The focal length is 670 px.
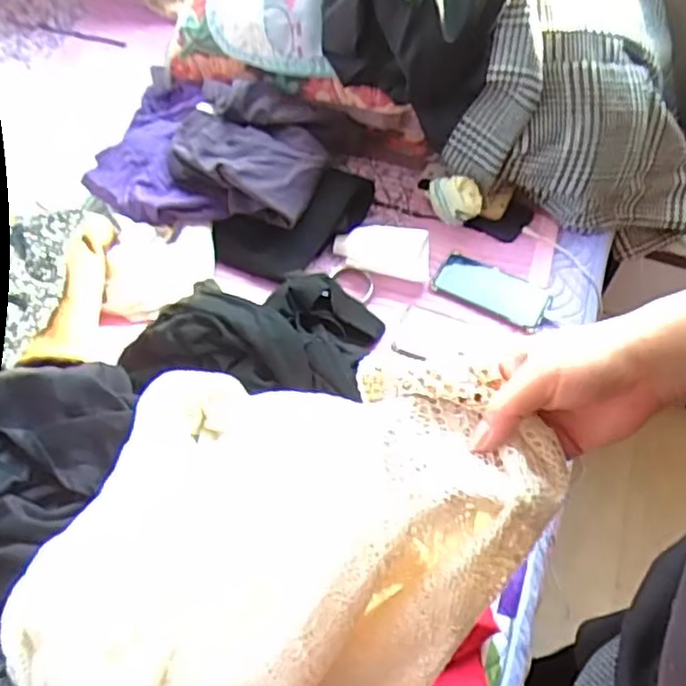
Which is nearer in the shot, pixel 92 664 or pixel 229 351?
pixel 92 664

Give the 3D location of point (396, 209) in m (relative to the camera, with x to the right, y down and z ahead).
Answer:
(0.080, -0.202, 1.022)

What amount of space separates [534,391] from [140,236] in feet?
2.265

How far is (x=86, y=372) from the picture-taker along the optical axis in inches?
30.01

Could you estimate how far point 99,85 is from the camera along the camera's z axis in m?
1.188

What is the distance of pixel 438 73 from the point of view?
3.013ft

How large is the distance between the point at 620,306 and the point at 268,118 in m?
0.660

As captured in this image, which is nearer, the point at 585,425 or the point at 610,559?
the point at 585,425

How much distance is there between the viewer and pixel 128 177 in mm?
914

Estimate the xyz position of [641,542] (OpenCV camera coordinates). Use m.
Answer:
(0.524, 0.350, 1.183)

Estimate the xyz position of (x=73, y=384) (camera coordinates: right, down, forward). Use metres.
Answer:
(-0.299, 0.046, 0.747)

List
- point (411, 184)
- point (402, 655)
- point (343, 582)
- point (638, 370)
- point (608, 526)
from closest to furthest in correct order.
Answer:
1. point (638, 370)
2. point (343, 582)
3. point (402, 655)
4. point (411, 184)
5. point (608, 526)

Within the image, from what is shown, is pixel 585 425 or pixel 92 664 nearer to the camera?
pixel 585 425

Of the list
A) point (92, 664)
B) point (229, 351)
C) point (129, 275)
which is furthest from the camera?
point (129, 275)

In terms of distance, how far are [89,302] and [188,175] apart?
0.217 meters

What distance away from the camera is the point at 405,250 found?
3.129 feet

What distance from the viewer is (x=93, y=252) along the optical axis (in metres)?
0.866

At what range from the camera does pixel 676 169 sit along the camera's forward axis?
3.329 feet

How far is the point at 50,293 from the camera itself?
81.1 centimetres

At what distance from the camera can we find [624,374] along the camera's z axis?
13.73 inches

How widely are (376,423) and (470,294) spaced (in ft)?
1.876

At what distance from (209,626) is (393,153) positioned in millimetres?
783

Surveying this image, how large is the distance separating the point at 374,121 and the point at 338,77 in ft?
0.278
